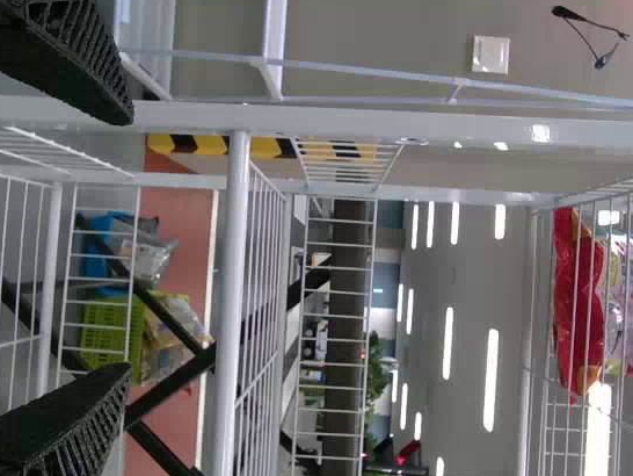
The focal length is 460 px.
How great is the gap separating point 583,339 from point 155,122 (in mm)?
370

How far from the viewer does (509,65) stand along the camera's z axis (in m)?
1.489

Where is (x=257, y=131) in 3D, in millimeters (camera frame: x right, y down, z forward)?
(-32, -59, 252)

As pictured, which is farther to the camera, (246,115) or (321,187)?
(321,187)

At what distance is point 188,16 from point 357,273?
4.687 ft

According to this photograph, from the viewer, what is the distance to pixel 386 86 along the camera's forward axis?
1.455 m

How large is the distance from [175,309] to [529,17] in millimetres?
1437

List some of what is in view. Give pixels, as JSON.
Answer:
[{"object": "high wire shelf", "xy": [537, 432]}]

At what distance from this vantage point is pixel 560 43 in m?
1.476

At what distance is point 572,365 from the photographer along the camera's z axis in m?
0.385

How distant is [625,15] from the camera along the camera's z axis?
1.461 meters

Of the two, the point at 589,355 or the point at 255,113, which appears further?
the point at 589,355

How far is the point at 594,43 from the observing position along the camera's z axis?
1465 millimetres

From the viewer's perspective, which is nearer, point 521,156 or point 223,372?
point 223,372

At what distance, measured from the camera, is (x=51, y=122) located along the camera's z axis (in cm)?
26.1

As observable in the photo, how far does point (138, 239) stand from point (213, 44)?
75.5cm

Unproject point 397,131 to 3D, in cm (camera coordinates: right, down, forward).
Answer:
(4.3, -5.7, 24.6)

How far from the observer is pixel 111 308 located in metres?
1.158
